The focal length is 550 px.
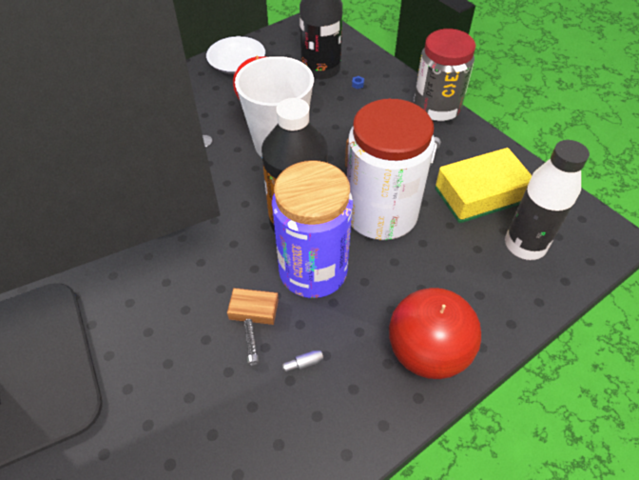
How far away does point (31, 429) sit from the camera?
18.73 inches

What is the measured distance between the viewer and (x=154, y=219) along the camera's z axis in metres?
0.44

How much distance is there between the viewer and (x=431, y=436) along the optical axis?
484mm

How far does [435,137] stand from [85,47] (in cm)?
47.2

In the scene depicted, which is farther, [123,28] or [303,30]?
[303,30]

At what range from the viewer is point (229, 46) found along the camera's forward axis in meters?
0.82

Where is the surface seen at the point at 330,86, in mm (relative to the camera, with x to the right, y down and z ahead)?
(16, -219, 782)

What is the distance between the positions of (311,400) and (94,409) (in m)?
0.20

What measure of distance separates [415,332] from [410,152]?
165 millimetres

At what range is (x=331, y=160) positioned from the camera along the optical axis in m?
0.69

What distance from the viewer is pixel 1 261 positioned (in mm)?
404

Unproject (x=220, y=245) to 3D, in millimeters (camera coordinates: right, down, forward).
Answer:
(-111, 6, 610)

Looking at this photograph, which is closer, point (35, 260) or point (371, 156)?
point (35, 260)

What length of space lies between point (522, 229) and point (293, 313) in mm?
253

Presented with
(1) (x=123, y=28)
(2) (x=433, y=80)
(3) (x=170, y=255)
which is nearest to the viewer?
(1) (x=123, y=28)

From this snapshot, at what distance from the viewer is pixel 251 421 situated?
49.1cm

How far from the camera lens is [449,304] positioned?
479 mm
